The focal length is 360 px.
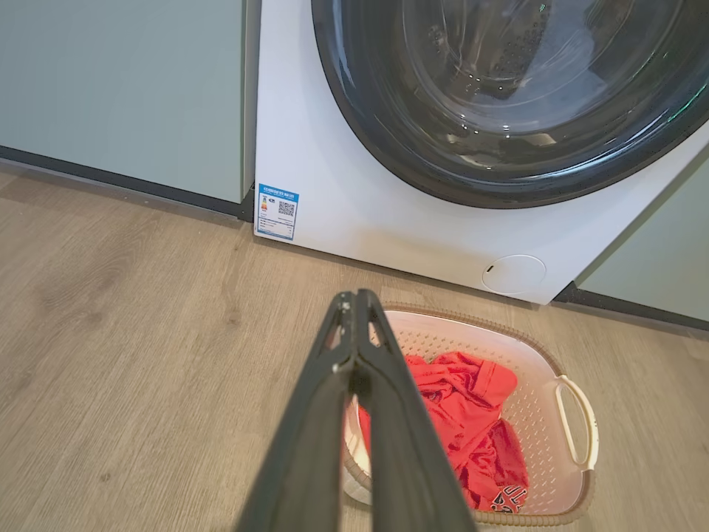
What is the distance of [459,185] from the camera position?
1.651 ft

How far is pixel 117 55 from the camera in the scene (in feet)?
1.550

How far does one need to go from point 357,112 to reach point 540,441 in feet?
1.578

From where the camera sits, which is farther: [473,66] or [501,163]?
[501,163]

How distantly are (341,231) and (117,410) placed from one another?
411mm

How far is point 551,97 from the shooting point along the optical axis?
0.447 m

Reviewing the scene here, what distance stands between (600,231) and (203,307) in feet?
2.164

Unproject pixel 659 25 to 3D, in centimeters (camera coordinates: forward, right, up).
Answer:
(36.5, 33.7, 26.6)

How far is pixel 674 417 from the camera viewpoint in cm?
65.5

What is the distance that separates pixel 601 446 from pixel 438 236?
17.36 inches

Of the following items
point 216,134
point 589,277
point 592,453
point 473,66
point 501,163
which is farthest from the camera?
point 589,277

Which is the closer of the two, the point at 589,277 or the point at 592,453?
the point at 592,453

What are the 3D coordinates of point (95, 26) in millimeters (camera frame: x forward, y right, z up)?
(447, -331, 305)

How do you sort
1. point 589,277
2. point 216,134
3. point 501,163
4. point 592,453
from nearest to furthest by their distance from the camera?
point 592,453 → point 501,163 → point 216,134 → point 589,277

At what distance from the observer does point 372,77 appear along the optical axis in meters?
0.429

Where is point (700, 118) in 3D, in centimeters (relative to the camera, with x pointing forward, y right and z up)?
(39.1, 40.6, 17.3)

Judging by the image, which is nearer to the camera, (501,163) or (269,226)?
(501,163)

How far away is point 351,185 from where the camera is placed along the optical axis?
1.868ft

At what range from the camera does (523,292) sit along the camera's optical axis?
709 millimetres

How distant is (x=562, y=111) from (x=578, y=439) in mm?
411

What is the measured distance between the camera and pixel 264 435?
0.486 meters

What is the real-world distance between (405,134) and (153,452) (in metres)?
0.506

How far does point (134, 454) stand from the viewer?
0.440 metres
